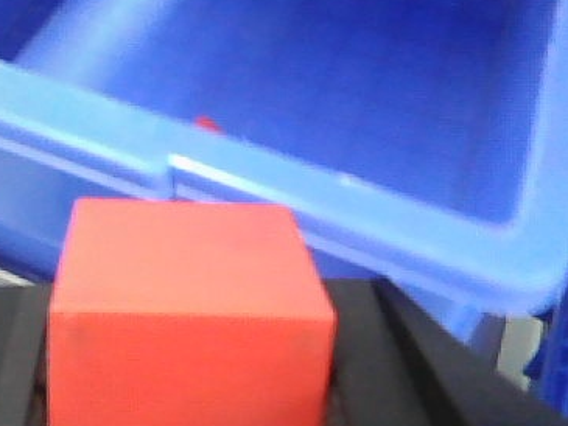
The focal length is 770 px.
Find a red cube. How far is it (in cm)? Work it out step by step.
Pixel: (193, 317)
Edge pixels: (49, 361), (330, 361)
Size in the image = 330 - 49 = 281 px
Actual size ~ 3.3 cm
Depth = focal length * actual size / size in the image = 770 * 3.3 / 281 = 9.0 cm
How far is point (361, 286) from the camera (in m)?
0.109
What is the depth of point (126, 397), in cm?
9.1
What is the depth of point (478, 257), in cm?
21.5
